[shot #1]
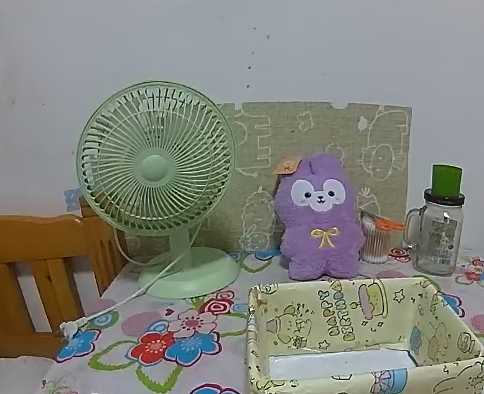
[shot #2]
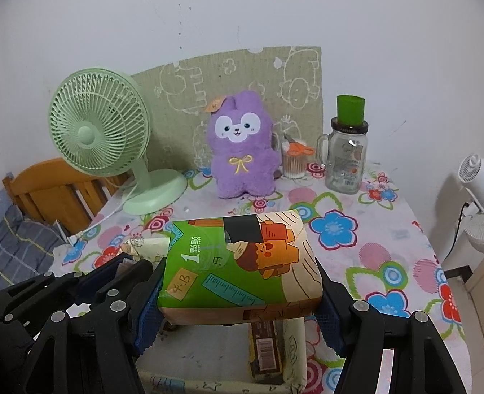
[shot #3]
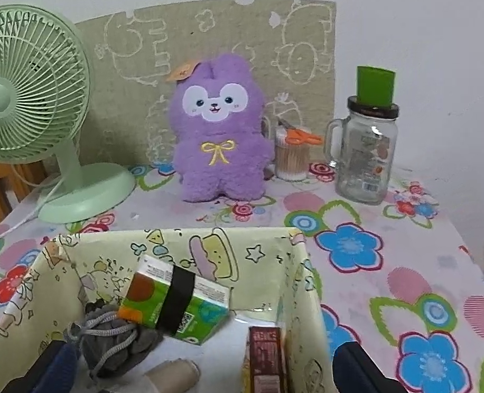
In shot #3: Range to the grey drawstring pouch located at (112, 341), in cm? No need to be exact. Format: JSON {"answer_cm": 21}
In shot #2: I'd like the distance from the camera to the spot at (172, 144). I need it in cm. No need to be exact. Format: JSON {"answer_cm": 55}
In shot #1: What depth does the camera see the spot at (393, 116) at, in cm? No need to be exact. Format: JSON {"answer_cm": 68}
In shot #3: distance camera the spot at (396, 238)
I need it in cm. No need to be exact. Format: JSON {"answer_cm": 38}
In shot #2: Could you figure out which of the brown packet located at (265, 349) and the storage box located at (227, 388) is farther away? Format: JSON {"answer": "brown packet"}
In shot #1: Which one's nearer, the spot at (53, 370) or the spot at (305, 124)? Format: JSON {"answer": "spot at (53, 370)"}
